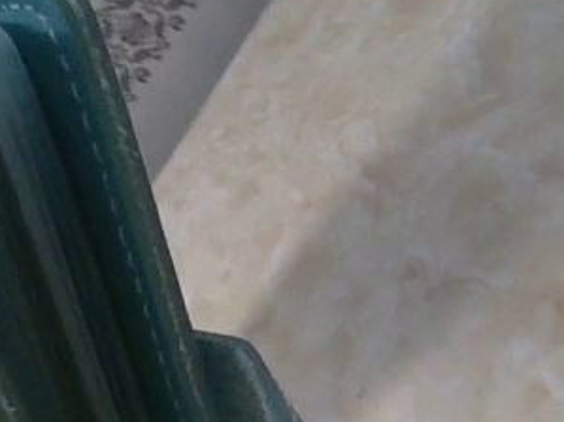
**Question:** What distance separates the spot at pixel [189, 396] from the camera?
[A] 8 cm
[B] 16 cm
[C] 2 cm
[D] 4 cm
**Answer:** A

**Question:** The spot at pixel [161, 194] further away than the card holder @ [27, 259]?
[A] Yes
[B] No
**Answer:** A

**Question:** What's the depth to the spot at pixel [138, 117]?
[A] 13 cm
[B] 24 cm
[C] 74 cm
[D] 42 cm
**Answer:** C

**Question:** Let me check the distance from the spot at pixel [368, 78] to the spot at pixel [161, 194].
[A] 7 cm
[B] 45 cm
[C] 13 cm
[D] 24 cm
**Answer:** D

